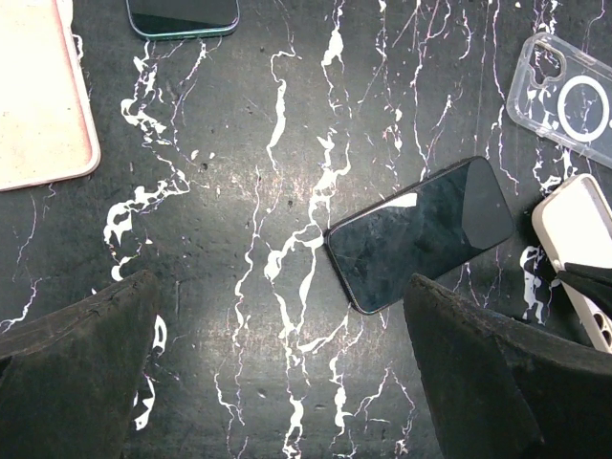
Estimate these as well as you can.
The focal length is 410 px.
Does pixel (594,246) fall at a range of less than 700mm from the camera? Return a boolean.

true

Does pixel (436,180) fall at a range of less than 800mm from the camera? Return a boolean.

true

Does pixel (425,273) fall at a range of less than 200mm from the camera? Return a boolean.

false

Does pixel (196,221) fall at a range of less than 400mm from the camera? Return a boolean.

true

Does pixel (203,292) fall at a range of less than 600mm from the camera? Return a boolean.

true

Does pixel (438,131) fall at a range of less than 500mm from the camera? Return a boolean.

true

